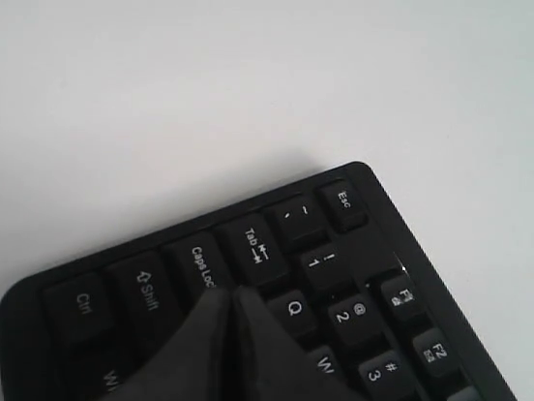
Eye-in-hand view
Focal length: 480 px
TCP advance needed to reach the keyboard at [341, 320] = 2.9cm
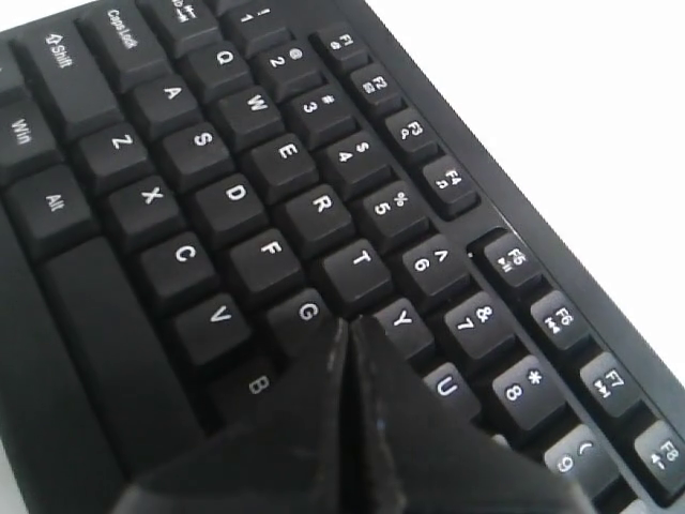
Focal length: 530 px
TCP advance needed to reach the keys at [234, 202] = 3.3cm
